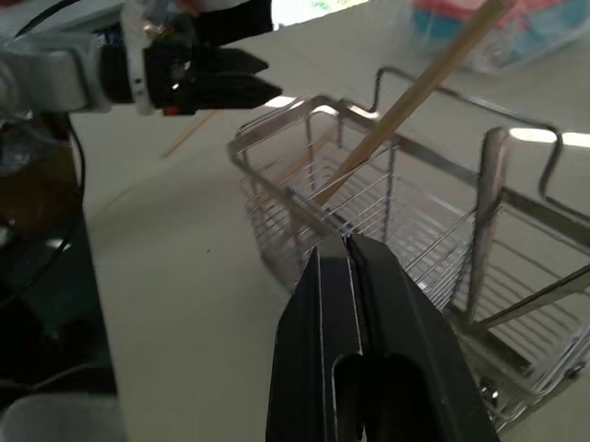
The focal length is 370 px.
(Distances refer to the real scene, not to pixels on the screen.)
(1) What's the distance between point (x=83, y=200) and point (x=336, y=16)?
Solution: 63.2 cm.
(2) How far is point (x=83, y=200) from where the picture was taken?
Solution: 43.0 cm.
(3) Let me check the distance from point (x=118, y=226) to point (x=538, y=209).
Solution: 38.3 cm.
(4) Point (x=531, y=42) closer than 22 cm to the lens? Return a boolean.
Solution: False
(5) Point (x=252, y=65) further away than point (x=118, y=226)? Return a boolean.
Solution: False
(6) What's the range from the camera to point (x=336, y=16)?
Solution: 76.4 cm.
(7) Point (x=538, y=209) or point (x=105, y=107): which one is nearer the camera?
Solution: Point (x=538, y=209).
